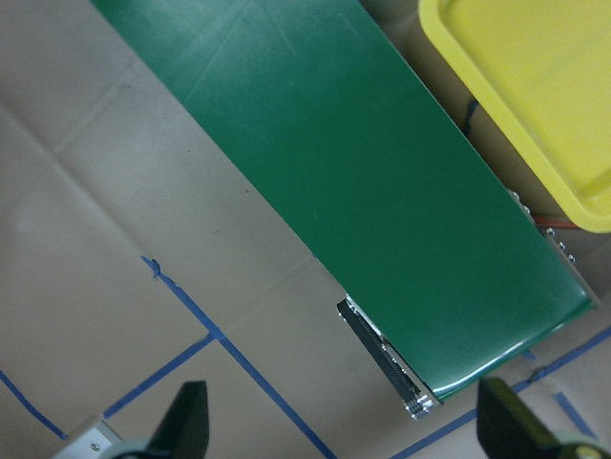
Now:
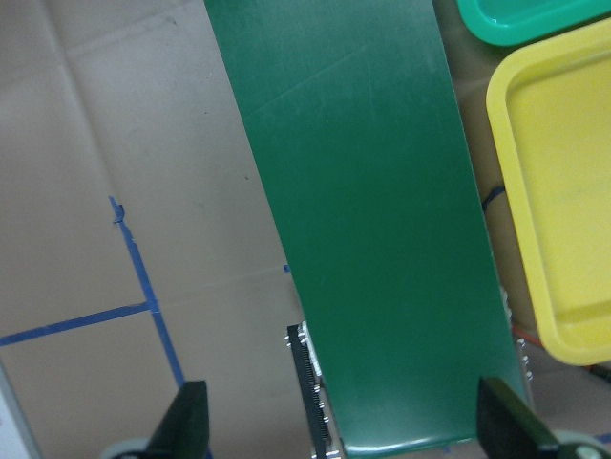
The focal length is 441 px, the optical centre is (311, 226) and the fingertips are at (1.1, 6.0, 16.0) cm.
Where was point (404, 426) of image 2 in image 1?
[474, 351]
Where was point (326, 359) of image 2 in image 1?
[379, 318]
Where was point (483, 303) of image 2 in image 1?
[498, 210]
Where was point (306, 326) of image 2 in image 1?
[350, 297]
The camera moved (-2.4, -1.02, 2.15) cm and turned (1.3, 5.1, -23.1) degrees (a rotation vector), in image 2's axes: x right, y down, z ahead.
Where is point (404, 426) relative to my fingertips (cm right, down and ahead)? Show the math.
In image 1: (474, 351)
Lens distortion: small
Corrected for the turn = (474, 351) rotated by (-1.3, -5.1, 23.1) degrees = (370, 404)
Parallax in x = 370 - 404 = -34 px
Pixels from centre = 370 - 311 = 59 px
Depth = (focal length × move right - pixels from centre × move ahead) / parallax = (441 × (-2.4) - 59 × 2.15) / (-34) = (-1058.4 - 126.85) / (-34) = -1185.25 / (-34) = 34.9 cm
Right of the camera = (x - centre x) × depth / focal length = (404 - 311) × 34.9 / 441 = 7.4 cm
Down from the camera = (y - centre y) × depth / focal length = (426 - 226) × 34.9 / 441 = 15.8 cm
From the fingertips = (right, down, depth) - fingertips = (7.4, 15.8, 34.9) - (1.1, 6.0, 16.0) = (6.3, 9.8, 18.9) cm
Is that point where the fingertips would close? no
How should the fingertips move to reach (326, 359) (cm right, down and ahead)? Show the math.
In image 1: (379, 318)
Lens distortion: small
Corrected for the turn = (379, 318) rotated by (-1.3, -5.1, 23.1) degrees = (297, 339)
Parallax in x = 297 - 326 = -29 px
Pixels from centre = 297 - 311 = -14 px
Depth = (focal length × move right - pixels from centre × move ahead) / parallax = (441 × (-2.4) - (-14) × 2.15) / (-29) = (-1058.4 - (-30.1)) / (-29) = -1028.3 / (-29) = 35.5 cm
Right of the camera = (x - centre x) × depth / focal length = (326 - 311) × 35.5 / 441 = 1.2 cm
Down from the camera = (y - centre y) × depth / focal length = (359 - 226) × 35.5 / 441 = 10.7 cm
From the fingertips = (right, down, depth) - fingertips = (1.2, 10.7, 35.5) - (1.1, 6.0, 16.0) = (0.1, 4.7, 19.5) cm
Is that point where the fingertips would close? no
